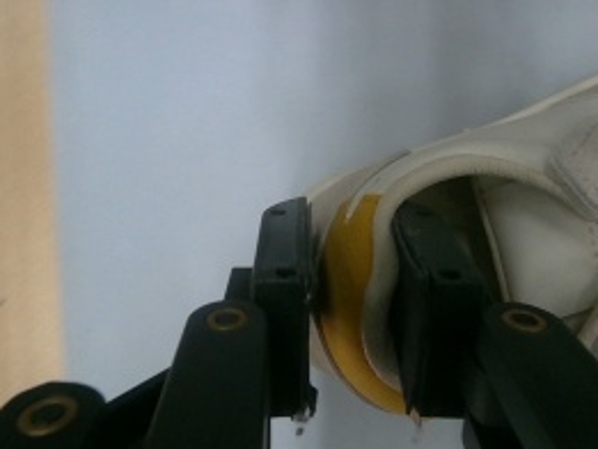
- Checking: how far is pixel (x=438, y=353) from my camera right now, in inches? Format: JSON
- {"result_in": 3}
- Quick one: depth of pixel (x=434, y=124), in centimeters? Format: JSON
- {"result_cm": 18}
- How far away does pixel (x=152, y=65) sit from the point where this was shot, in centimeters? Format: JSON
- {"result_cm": 17}
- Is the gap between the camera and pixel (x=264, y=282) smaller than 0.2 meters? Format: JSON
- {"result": true}
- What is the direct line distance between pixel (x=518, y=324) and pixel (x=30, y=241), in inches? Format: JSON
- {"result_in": 7}
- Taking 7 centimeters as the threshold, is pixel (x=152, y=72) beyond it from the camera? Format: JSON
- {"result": true}
